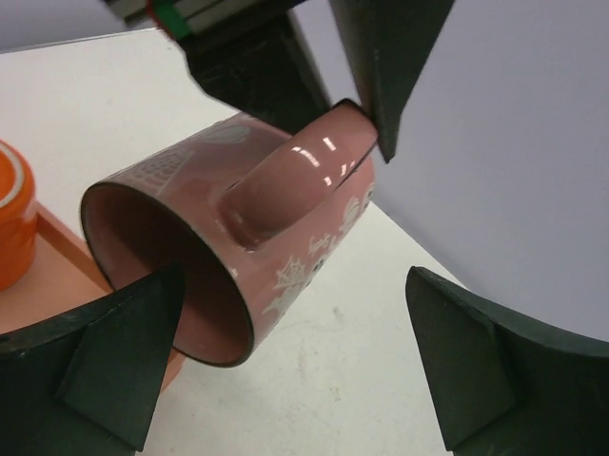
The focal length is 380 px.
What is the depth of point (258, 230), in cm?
10.7
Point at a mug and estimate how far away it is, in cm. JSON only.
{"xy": [238, 228], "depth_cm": 11.0}
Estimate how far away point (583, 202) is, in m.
0.540
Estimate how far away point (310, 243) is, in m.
0.146
